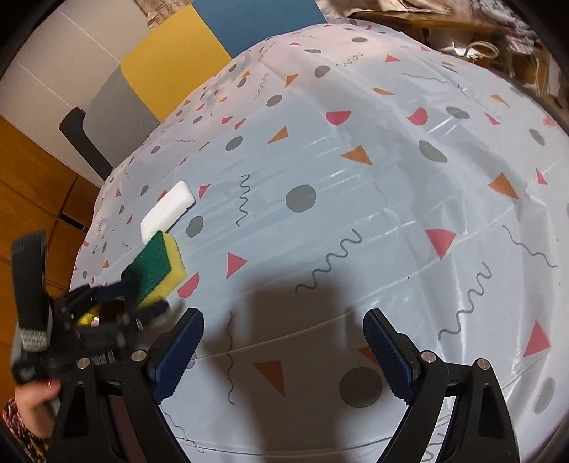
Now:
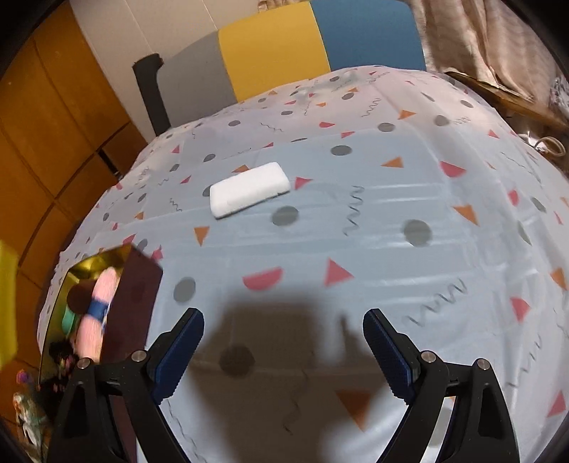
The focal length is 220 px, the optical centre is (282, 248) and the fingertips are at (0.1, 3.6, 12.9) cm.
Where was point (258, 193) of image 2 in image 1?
[170, 215]
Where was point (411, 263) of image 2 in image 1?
[299, 230]
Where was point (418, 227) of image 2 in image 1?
[303, 191]
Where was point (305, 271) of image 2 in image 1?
[213, 269]
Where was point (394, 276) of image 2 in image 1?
[282, 249]
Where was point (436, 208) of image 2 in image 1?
[322, 165]
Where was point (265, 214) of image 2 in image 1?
[182, 230]
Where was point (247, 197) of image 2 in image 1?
[164, 222]
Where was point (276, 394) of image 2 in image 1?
[215, 375]
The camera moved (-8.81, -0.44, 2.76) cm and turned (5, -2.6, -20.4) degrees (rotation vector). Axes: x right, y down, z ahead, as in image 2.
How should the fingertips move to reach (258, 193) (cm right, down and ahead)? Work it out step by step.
Same point in image 1: (170, 215)
Lens distortion: too large to triangulate
Depth by eye ≈ 24.8 cm
Right of the camera ≈ -2.9 cm
Down from the camera ≈ -6.5 cm
From the fingertips = (right, down, depth) - fingertips = (-2.9, -6.5, 24.8) - (0.1, 3.6, 12.9) = (-3.0, -10.1, 11.9) cm
Between the fingers? no
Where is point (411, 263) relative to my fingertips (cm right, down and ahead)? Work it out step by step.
Same point in image 1: (299, 230)
Lens distortion: too large to triangulate
Depth by eye ≈ 16.6 cm
Right of the camera ≈ 11.1 cm
Down from the camera ≈ 1.3 cm
From the fingertips = (right, down, depth) - fingertips = (11.1, 1.3, 16.6) - (0.1, 3.6, 12.9) = (11.0, -2.3, 3.7) cm
Between the fingers? no
